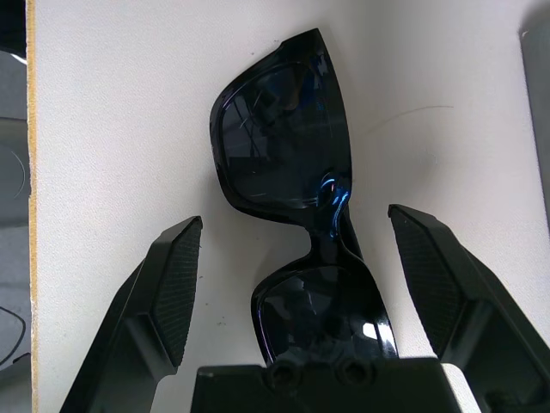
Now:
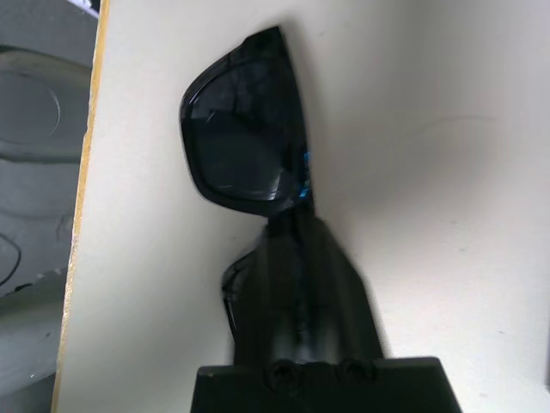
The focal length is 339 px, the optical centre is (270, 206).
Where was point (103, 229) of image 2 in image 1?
[62, 291]
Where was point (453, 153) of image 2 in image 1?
[417, 148]
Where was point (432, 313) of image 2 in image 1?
hidden
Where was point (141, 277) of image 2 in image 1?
hidden
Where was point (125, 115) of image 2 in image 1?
[69, 168]
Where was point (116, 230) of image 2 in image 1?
[76, 289]
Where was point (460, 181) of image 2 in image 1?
[431, 177]
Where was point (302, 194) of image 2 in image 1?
moved
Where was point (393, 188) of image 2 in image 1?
[361, 196]
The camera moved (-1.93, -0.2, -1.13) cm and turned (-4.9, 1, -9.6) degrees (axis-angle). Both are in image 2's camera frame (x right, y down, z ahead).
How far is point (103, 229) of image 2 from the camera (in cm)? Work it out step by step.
In image 1: (62, 291)
Lens distortion: small
Corrected for the turn = (62, 291) rotated by (4.9, -1, 9.6) degrees = (48, 226)
Shift in x = 48 - 103 = -55 px
Pixels from centre = 48 - 270 = -222 px
Depth = (focal length * move right - pixels from centre * move ahead) / shift = (339 * (-1.93) - (-222) * (-1.13)) / (-55) = (-654.27 - 250.86) / (-55) = -905.13 / (-55) = 16.5 cm
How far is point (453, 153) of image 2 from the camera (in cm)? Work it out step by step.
In image 1: (417, 148)
Lens distortion: small
Corrected for the turn = (417, 148) rotated by (4.9, -1, 9.6) degrees = (422, 144)
Shift in x = 422 - 453 = -31 px
Pixels from centre = 422 - 270 = 152 px
Depth = (focal length * move right - pixels from centre * move ahead) / shift = (339 * (-1.93) - 152 * (-1.13)) / (-31) = (-654.27 - (-171.76)) / (-31) = -482.51 / (-31) = 15.6 cm
